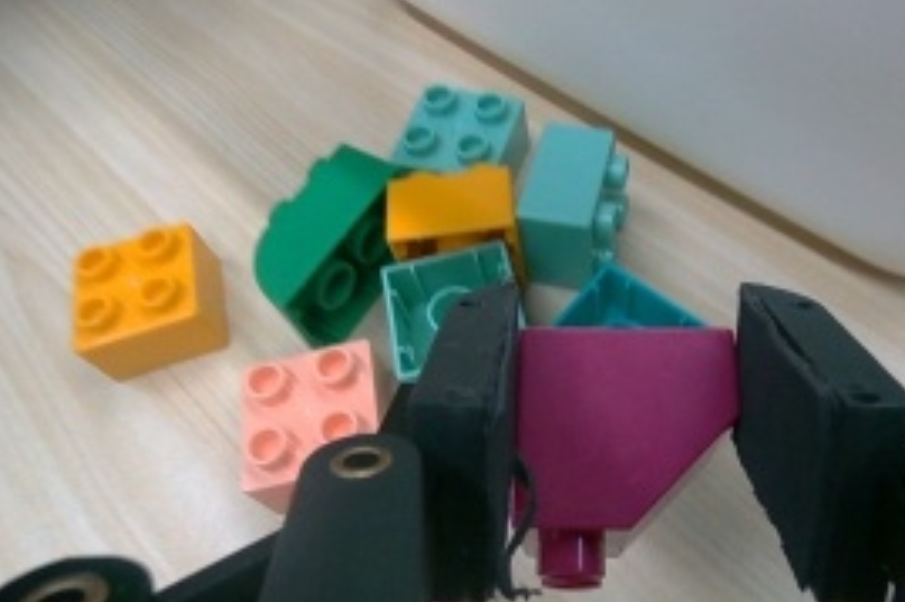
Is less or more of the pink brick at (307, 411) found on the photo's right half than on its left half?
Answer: Less.
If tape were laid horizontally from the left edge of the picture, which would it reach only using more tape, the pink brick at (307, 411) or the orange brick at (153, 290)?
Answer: The pink brick.
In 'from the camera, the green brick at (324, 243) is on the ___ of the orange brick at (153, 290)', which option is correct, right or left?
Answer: Right.
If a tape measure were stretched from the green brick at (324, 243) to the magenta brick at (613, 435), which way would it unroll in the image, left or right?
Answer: Right.
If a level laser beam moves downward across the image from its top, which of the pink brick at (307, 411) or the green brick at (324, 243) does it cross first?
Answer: The green brick.
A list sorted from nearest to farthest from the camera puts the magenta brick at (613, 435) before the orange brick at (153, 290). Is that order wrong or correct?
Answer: Correct.
